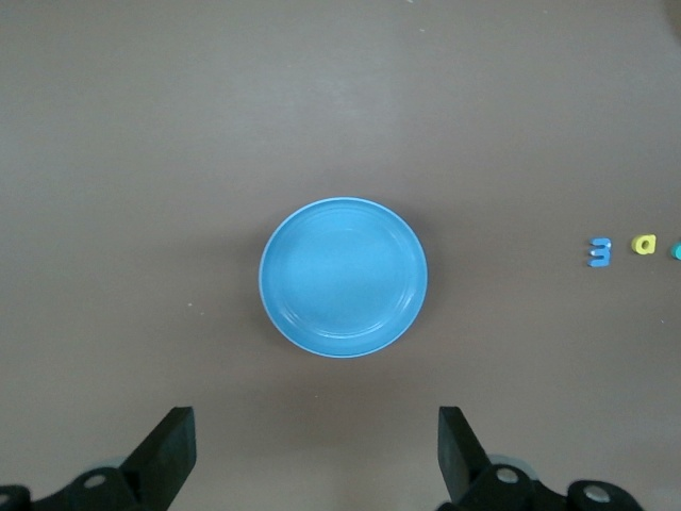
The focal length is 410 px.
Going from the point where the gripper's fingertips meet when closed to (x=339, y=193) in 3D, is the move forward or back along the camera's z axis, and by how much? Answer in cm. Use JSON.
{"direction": "forward", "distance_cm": 32.1}

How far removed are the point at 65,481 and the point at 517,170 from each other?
71.7 cm

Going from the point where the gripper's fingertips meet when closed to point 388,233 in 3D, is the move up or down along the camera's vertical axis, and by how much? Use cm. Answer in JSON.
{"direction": "up", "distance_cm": 9.4}

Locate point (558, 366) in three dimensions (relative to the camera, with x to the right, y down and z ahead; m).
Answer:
(0.290, 0.144, 0.554)

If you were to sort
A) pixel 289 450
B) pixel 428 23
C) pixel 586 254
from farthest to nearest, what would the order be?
1. pixel 289 450
2. pixel 586 254
3. pixel 428 23

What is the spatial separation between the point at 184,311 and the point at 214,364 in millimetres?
79

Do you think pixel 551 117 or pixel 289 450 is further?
pixel 289 450

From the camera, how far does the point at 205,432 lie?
550 mm

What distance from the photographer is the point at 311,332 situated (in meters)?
0.51

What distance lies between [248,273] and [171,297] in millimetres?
100

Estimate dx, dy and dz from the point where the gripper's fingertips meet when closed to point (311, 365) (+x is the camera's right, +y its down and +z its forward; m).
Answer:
(-0.032, 0.075, 0.371)

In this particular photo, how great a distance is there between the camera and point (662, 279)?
531mm

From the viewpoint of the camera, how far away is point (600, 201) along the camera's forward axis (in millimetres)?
503

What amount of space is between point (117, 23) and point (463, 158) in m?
0.40

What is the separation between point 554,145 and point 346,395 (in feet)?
1.33

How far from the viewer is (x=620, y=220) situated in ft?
1.67

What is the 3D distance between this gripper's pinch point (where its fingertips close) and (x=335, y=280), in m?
0.34

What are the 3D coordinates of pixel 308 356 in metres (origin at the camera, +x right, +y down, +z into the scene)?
(-0.046, 0.124, 0.532)

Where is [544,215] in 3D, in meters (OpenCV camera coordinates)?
(0.246, -0.055, 0.503)

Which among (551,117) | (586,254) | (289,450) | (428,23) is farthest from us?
(289,450)

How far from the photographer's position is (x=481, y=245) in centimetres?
50.8

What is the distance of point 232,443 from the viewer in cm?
55.6

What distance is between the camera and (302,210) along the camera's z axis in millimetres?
459

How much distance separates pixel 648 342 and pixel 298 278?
1.567ft

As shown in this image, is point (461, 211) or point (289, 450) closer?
point (461, 211)

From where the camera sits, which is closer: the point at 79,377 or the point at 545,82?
the point at 545,82

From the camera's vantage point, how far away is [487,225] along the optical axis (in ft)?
1.65
